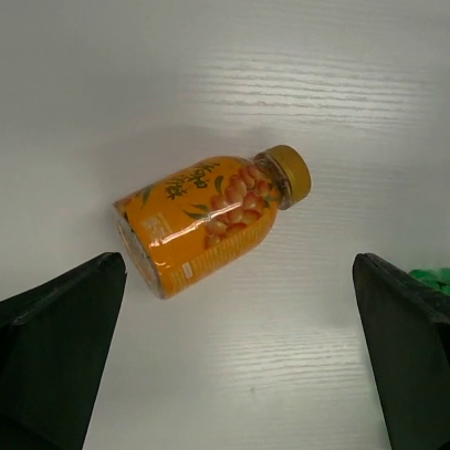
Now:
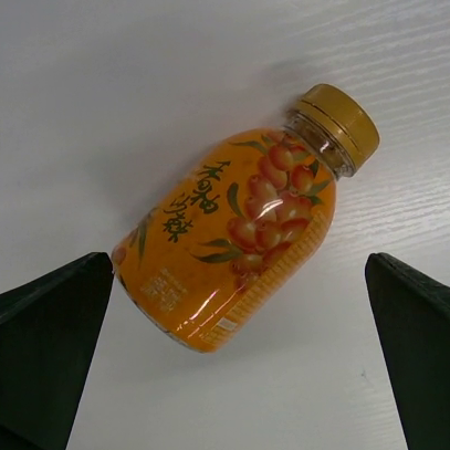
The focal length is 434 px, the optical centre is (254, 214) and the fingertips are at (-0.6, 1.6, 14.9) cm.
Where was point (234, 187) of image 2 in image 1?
[220, 178]
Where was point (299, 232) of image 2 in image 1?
[253, 220]
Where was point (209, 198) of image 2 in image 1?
[202, 180]
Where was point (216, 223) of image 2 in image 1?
[203, 194]
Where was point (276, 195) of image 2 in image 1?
[246, 190]
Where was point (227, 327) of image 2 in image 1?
[186, 274]
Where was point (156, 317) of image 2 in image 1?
[145, 243]
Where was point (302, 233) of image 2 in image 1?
[254, 222]
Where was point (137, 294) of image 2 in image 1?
[136, 225]
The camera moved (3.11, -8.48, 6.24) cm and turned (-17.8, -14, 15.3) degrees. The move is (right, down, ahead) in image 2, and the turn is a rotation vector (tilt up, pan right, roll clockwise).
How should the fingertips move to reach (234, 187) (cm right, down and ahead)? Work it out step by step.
Same point in image 1: (220, 178)
Lens distortion: small
Without the rotation = (220, 178) rotated by (17.8, 14, -15.3) degrees = (300, 31)
Parallax in y = 31 - 187 = -156 px
Pixels from centre = 31 - 214 = -183 px
Depth = (focal length × move down - pixels from centre × move ahead) / parallax = (434 × (-8.48) - (-183) × 6.24) / (-156) = (-3680.32 - (-1141.92)) / (-156) = -2538.4 / (-156) = 16.3 cm
Right of the camera = (x - centre x) × depth / focal length = (234 - 254) × 16.3 / 434 = -0.8 cm
Down from the camera = (y - centre y) × depth / focal length = (187 - 214) × 16.3 / 434 = -1.0 cm
Offset = (right, down, depth) - fingertips = (-0.8, -1.0, 16.3) - (-0.6, 1.6, 14.9) = (-0.2, -2.6, 1.4) cm
Between the fingers? no
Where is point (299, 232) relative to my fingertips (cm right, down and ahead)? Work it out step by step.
Same point in image 1: (253, 220)
Lens distortion: small
Without the rotation = (253, 220) rotated by (17.8, 14, -15.3) degrees = (346, 65)
Parallax in y = 65 - 232 = -167 px
Pixels from centre = 65 - 214 = -149 px
Depth = (focal length × move down - pixels from centre × move ahead) / parallax = (434 × (-8.48) - (-149) × 6.24) / (-167) = (-3680.32 - (-929.76)) / (-167) = -2750.56 / (-167) = 16.5 cm
Right of the camera = (x - centre x) × depth / focal length = (299 - 254) × 16.5 / 434 = 1.7 cm
Down from the camera = (y - centre y) × depth / focal length = (232 - 214) × 16.5 / 434 = 0.7 cm
Offset = (right, down, depth) - fingertips = (1.7, 0.7, 16.5) - (-0.6, 1.6, 14.9) = (2.3, -0.9, 1.6) cm
Between the fingers? no
